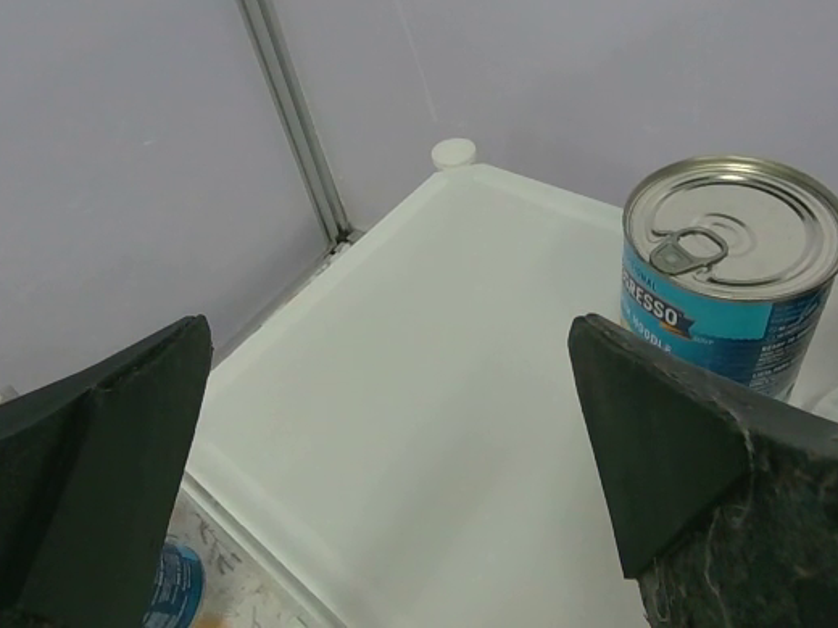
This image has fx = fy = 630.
Input: Which of the round white knob and the blue-labelled tin @ (737,242) sits nearer to my fingertips?
Output: the blue-labelled tin
